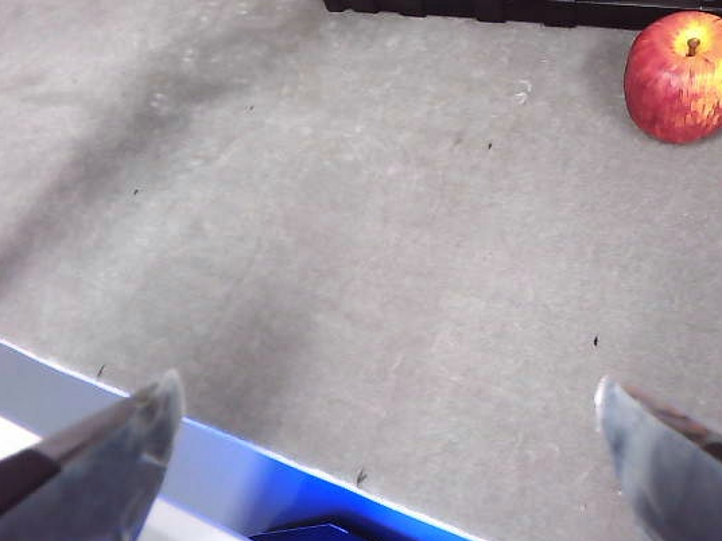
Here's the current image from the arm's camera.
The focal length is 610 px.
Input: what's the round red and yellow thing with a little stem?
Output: it's an apple.
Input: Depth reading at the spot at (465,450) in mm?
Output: 350 millimetres
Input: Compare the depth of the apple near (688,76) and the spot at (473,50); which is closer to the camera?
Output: the apple near (688,76)
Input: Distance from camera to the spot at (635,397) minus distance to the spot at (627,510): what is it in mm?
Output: -192 millimetres
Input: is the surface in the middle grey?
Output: yes, it's a greyish surface.
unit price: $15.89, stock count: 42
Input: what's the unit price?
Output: $15.89
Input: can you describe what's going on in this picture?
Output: a gripper's two fingers reach in from the lower corners over a mostly bare grey surface with a few small dark marks. a red and yellow apple sits at the upper right, near the edge of something black. along the bottom left there's a blue and white object.
